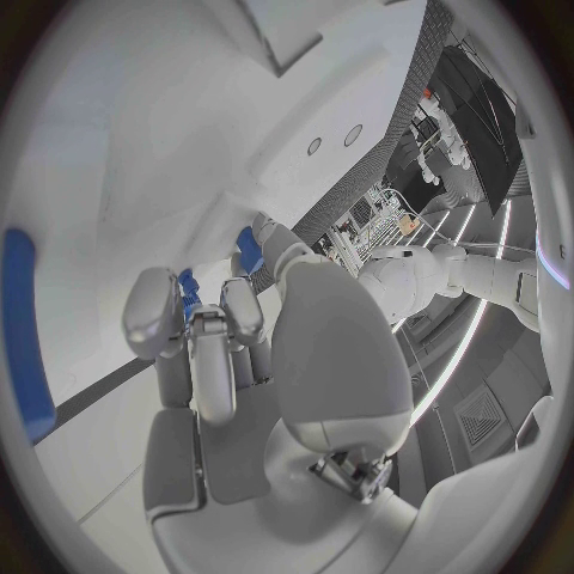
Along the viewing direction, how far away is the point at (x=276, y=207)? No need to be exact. 6 inches
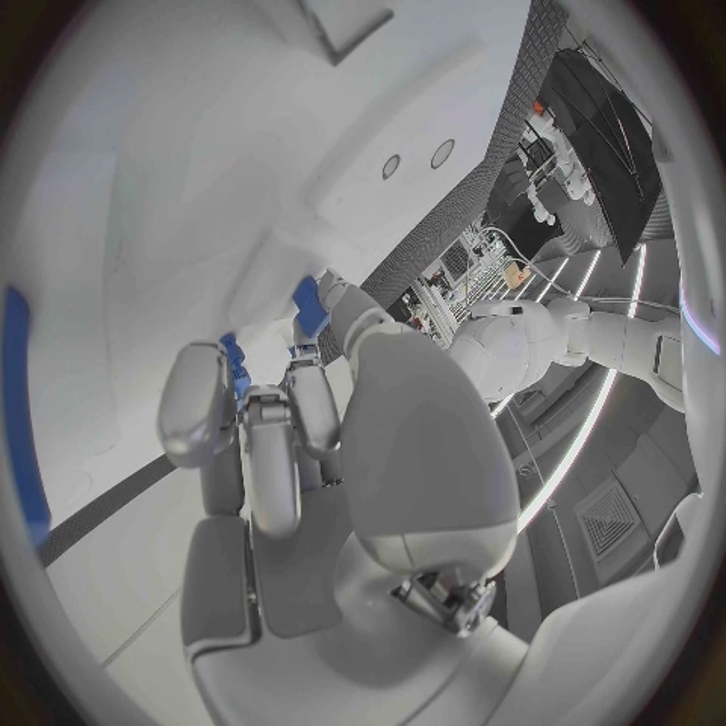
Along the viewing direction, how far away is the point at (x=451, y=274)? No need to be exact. 109 inches
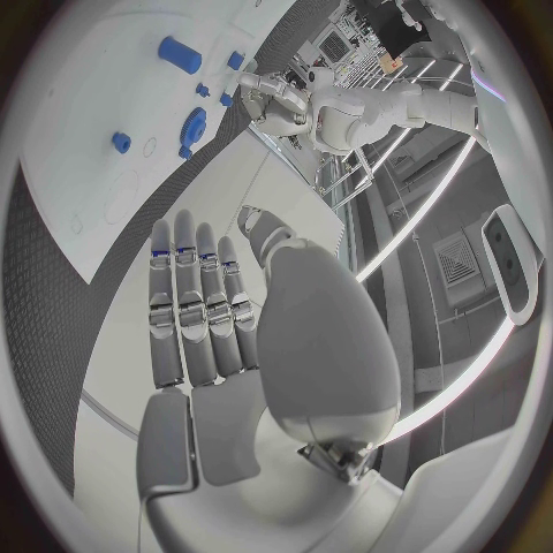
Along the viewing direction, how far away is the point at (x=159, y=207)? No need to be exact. 12 inches
